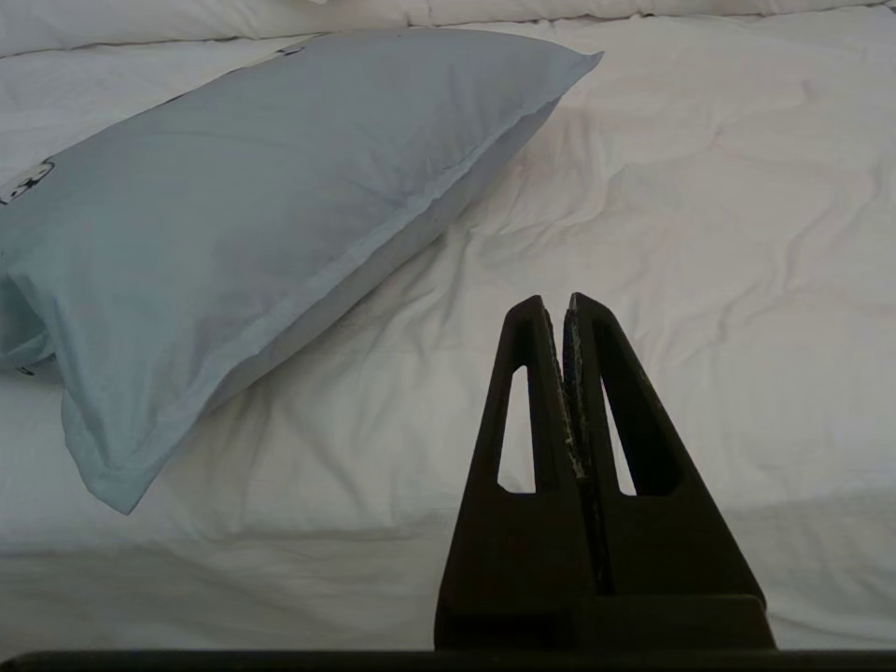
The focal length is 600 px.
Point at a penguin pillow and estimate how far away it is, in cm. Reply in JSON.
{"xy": [228, 215], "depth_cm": 35.7}
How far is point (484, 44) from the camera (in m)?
0.568
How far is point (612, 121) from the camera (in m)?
0.765
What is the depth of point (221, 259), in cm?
34.1
